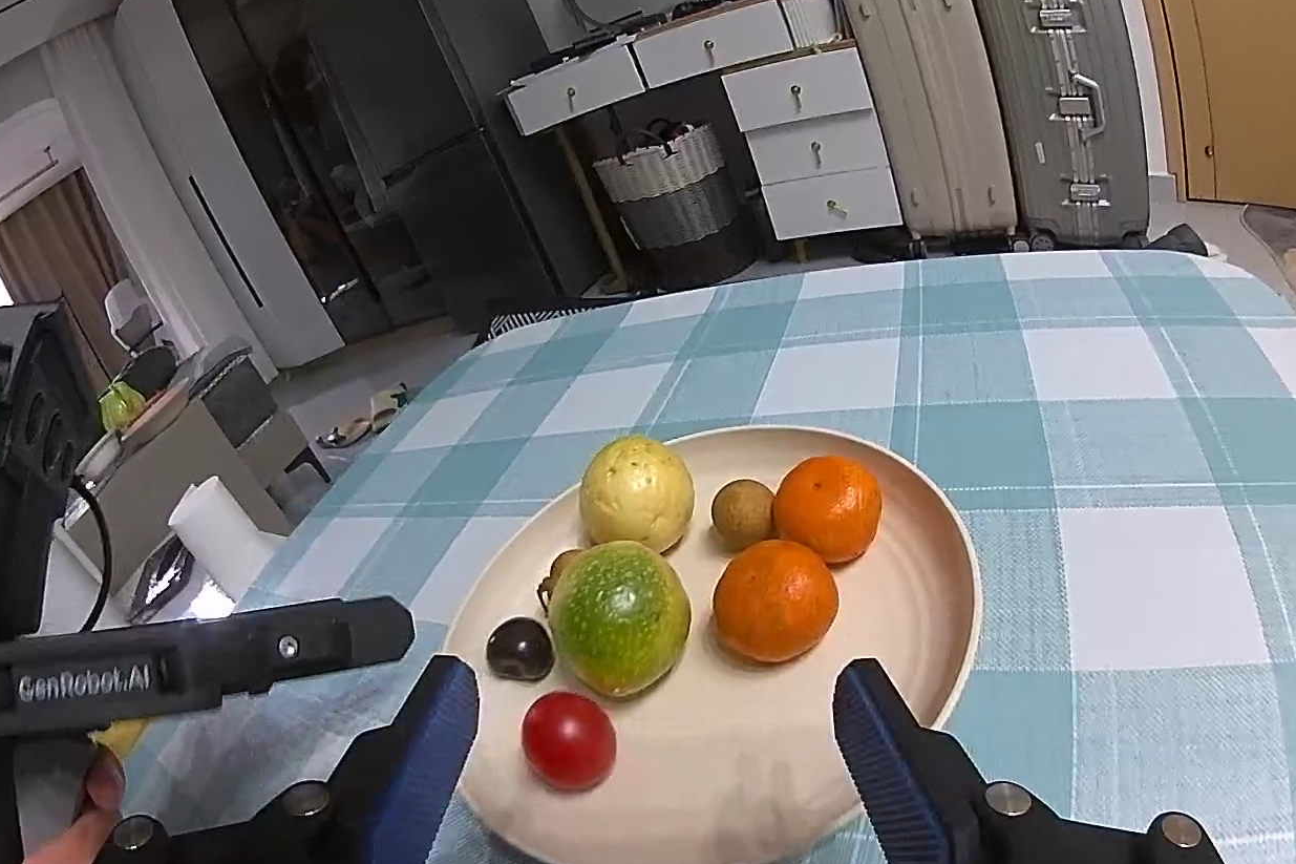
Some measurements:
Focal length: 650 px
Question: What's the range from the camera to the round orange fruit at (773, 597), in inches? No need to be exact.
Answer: 8 in

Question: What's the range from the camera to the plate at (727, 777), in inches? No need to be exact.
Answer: 8 in

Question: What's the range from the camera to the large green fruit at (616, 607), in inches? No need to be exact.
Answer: 8 in

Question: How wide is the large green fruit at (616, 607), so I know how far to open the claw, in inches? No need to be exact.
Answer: 2 in

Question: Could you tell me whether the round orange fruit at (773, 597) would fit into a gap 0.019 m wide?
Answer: no

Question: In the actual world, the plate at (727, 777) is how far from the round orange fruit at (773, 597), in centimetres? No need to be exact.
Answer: 6 cm

